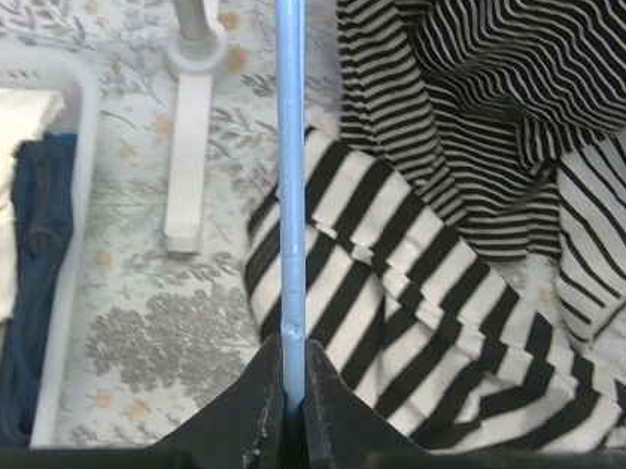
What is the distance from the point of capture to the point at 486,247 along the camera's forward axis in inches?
19.37

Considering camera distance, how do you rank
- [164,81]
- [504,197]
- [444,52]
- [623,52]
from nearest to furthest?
1. [623,52]
2. [444,52]
3. [504,197]
4. [164,81]

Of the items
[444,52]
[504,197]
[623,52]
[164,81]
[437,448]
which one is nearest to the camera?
[623,52]

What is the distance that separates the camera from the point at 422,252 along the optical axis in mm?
472

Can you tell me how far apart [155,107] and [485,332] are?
0.347 meters

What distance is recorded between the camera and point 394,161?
499 millimetres

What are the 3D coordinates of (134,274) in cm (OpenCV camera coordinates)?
(-15.2, 3.5, 49.5)

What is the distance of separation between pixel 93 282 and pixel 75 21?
0.250 metres

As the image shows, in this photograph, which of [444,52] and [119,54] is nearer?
[444,52]

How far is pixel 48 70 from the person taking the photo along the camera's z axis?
0.434 meters

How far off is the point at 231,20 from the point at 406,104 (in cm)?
19.8

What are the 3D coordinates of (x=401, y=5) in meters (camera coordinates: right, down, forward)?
(0.065, -0.167, 0.441)

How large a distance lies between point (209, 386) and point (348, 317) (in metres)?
0.128

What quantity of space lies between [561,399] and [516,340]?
0.058 m

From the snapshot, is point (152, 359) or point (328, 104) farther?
point (328, 104)

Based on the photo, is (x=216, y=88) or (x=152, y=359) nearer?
(x=152, y=359)

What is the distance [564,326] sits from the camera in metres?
0.495

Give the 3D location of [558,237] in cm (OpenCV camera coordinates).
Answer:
(21.0, 0.3, 50.4)

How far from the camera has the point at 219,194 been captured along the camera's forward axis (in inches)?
20.31

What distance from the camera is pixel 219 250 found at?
50.3 cm

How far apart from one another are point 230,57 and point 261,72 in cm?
3.1

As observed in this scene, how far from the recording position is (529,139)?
505mm

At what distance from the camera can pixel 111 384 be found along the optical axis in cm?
47.0
